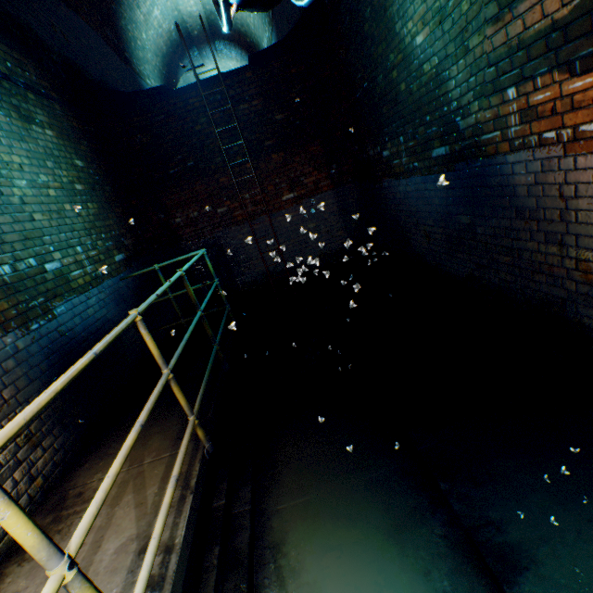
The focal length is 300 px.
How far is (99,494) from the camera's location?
1.30 m

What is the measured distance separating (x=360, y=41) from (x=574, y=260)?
163 inches

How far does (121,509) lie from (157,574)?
2.25 feet

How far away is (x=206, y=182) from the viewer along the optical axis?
20.4 ft

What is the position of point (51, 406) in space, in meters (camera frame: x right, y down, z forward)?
(-2.30, 1.03, 2.78)

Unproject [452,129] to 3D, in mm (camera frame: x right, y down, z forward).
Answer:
(1603, -1718, 3045)

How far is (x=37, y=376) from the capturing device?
275cm

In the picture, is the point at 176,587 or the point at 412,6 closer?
the point at 176,587

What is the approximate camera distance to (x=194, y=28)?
1225 cm

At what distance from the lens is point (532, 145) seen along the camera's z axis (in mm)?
2230

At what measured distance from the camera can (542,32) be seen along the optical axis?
1851mm

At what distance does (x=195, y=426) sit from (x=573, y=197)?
3278 mm

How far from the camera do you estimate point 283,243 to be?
679 cm

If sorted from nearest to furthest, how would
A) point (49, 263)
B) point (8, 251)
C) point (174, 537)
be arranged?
point (174, 537), point (8, 251), point (49, 263)

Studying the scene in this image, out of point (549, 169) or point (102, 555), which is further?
point (549, 169)

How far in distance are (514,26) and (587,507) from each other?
10.5ft

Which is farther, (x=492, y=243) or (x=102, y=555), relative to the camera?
(x=492, y=243)

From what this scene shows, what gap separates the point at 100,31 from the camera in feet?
24.2

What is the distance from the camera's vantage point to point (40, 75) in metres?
4.38

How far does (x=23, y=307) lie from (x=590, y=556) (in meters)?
4.71

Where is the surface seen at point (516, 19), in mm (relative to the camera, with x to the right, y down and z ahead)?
(1443, -1814, 1944)

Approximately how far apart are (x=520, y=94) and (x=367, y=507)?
3.47 metres

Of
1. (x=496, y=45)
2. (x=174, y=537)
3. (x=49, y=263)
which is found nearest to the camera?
(x=174, y=537)
